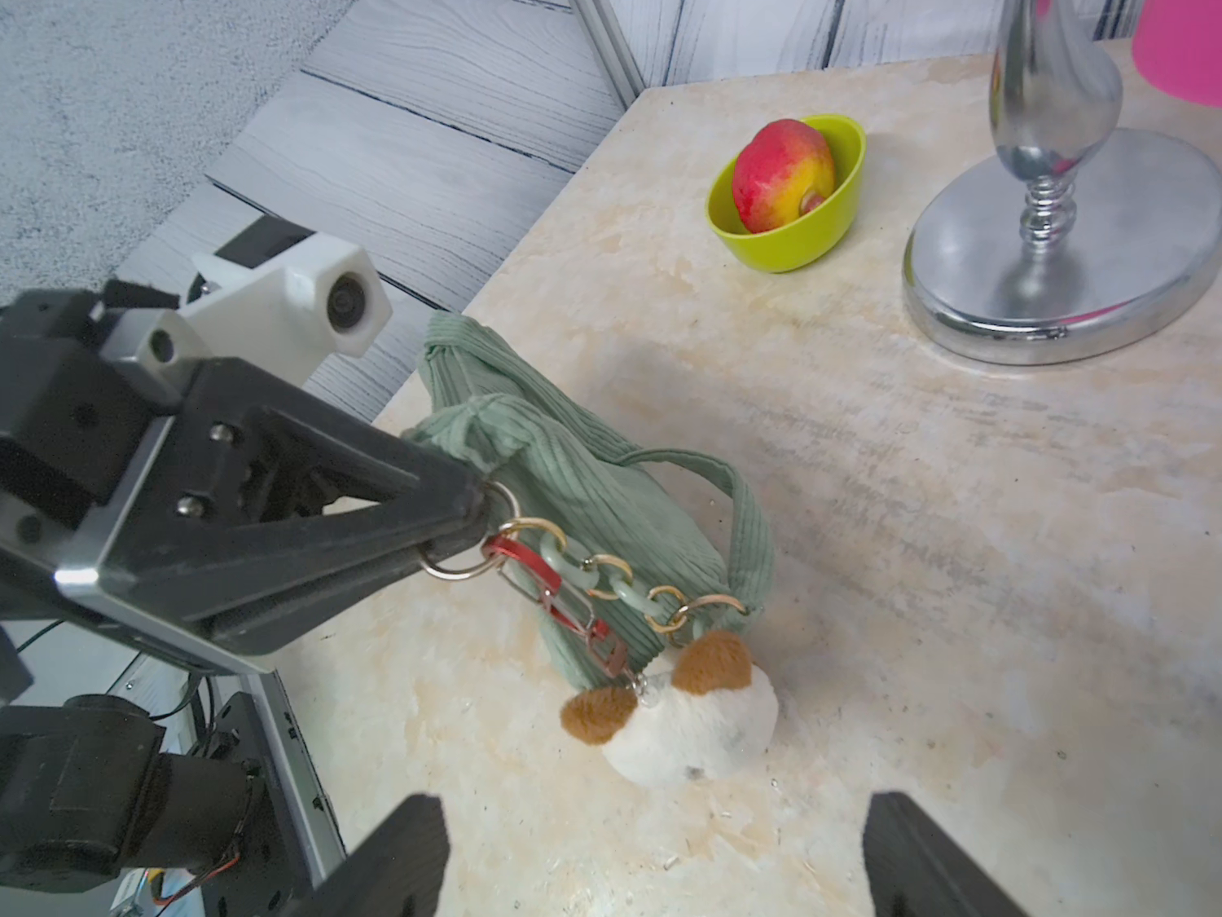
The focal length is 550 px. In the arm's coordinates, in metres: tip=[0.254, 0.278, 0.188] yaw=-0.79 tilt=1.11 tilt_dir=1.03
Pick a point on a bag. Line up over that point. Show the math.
Bag: pixel (581, 476)
Going straight down, the gripper lands at: (849, 847)
Gap right in the picture ≈ -0.039 m
Gap up in the picture ≈ 0.090 m
Picture right, in the arm's axes = (cos(yaw), sin(yaw)) = (cos(-0.79), sin(-0.79)) = (0.704, -0.710)
Picture up, in the arm's axes = (-sin(yaw), cos(yaw)) = (0.710, 0.704)
Move = gap right × picture right + gap up × picture up = -0.039 × (0.704, -0.710) + 0.090 × (0.710, 0.704) = (0.036, 0.091) m
Goal = tip + move = (0.254, 0.278) + (0.036, 0.091) = (0.290, 0.369) m
Length of the move = √(0.036² + 0.091²) = 0.098 m
Lined up before moving (within 0.02 m)? 0.098 ≥ 0.02, so no
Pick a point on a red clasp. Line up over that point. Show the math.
Red clasp: pixel (546, 588)
Going straight down, the gripper lands at: (849, 847)
Gap right in the picture ≈ -0.051 m
Gap up in the picture ≈ 0.056 m
Picture right, in the arm's axes = (cos(yaw), sin(yaw)) = (cos(-0.79), sin(-0.79)) = (0.704, -0.710)
Picture up, in the arm's axes = (-sin(yaw), cos(yaw)) = (0.710, 0.704)
Move = gap right × picture right + gap up × picture up = -0.051 × (0.704, -0.710) + 0.056 × (0.710, 0.704) = (0.004, 0.076) m
Goal = tip + move = (0.254, 0.278) + (0.004, 0.076) = (0.258, 0.354) m
Length of the move = √(0.004² + 0.076²) = 0.076 m
Lined up before moving (within 0.02 m)? 0.076 ≥ 0.02, so no
